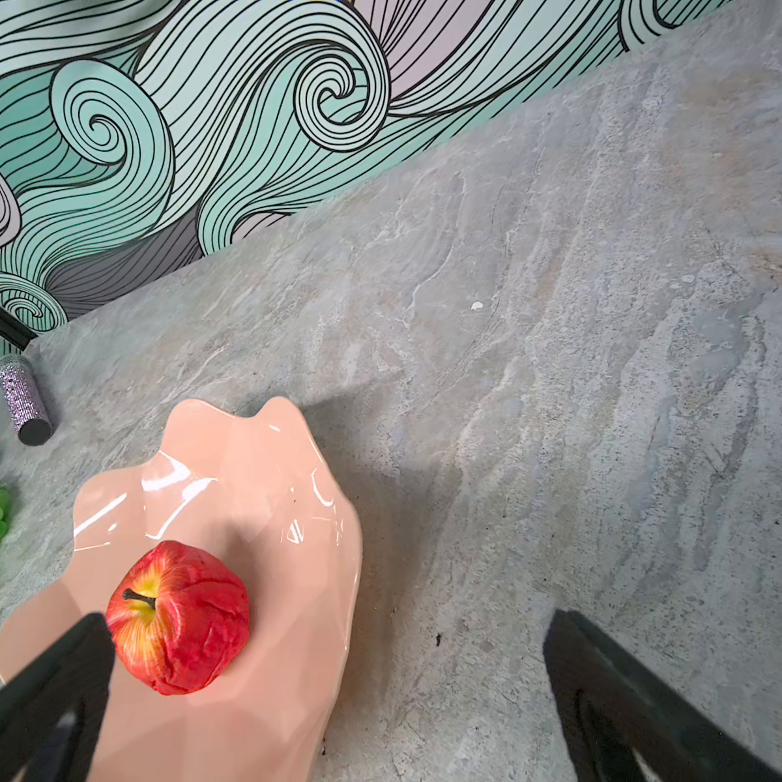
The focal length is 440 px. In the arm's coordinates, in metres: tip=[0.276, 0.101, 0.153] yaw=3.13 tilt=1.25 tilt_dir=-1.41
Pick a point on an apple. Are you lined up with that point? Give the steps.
Apple: pixel (177, 612)
Going straight down, the gripper lands at: (481, 724)
Error right in the picture: about -0.127 m
Error up in the picture: about 0.045 m
Picture right, in the arm's axes = (cos(yaw), sin(yaw)) = (cos(3.13), sin(3.13)) = (-1.000, 0.012)
Picture up, in the arm's axes = (-sin(yaw), cos(yaw)) = (-0.012, -1.000)
Move = error right * picture right + error up * picture up = -0.127 * (-1.000, 0.012) + 0.045 * (-0.012, -1.000) = (0.126, -0.047) m
Goal = tip + move = (0.276, 0.101) + (0.126, -0.047) = (0.402, 0.054) m
Length of the move = sqrt(0.126^2 + (-0.047)^2) = 0.134 m
Lined up (within 0.02 m)? 0.134 >= 0.02, so no
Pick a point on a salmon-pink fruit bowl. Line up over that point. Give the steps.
Salmon-pink fruit bowl: pixel (238, 492)
Going straight down, the gripper lands at: (481, 724)
Error right in the picture: about -0.134 m
Error up in the picture: about 0.130 m
Picture right, in the arm's axes = (cos(yaw), sin(yaw)) = (cos(3.13), sin(3.13)) = (-1.000, 0.012)
Picture up, in the arm's axes = (-sin(yaw), cos(yaw)) = (-0.012, -1.000)
Move = error right * picture right + error up * picture up = -0.134 * (-1.000, 0.012) + 0.130 * (-0.012, -1.000) = (0.132, -0.132) m
Goal = tip + move = (0.276, 0.101) + (0.132, -0.132) = (0.408, -0.031) m
Length of the move = sqrt(0.132^2 + (-0.132)^2) = 0.187 m
Lined up to begin with (within 0.02 m)? 0.187 >= 0.02, so no
